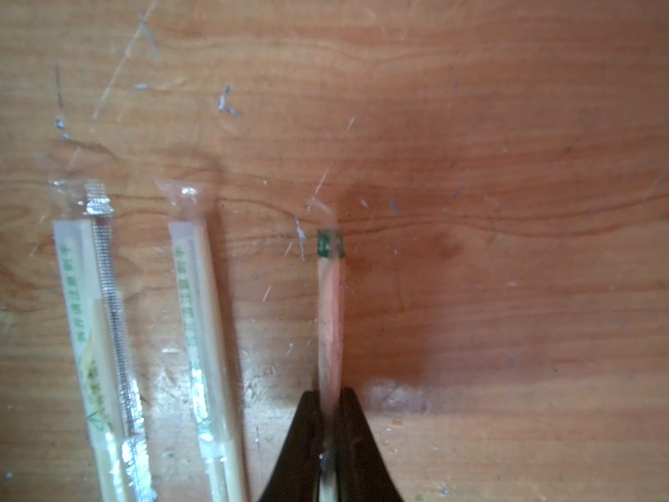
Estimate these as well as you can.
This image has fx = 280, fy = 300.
Prompt: Range to the point at x=410, y=382? Round it. Use a full sentence.
Response: The point at x=410, y=382 has a depth from the camera of 0.10 meters.

Prompt: I want to know how far the point at x=39, y=268 is from the point at x=410, y=382. Round it. Use a full sentence.
Response: Going straight from the point at x=39, y=268 to the point at x=410, y=382 covers 0.13 meters.

Prompt: Where along the depth axis is the point at x=138, y=307, counting from the camera? Round it. Use a full sentence.
Response: In camera coordinates, the point at x=138, y=307 has a depth of 0.09 meters.

Prompt: Depth of the point at x=632, y=213 from the viewer? Round it. Use a full sentence.
Response: Along the camera's viewing axis, the point at x=632, y=213 is 0.09 meters out.

Prompt: the depth at the point at x=516, y=20? Round it. Tell me briefly.
Response: The depth of the point at x=516, y=20 is 0.08 meters.

Prompt: What's the depth to the point at x=310, y=313? Round it. Use a full sentence.
Response: The range from the camera to the point at x=310, y=313 is 0.09 meters.

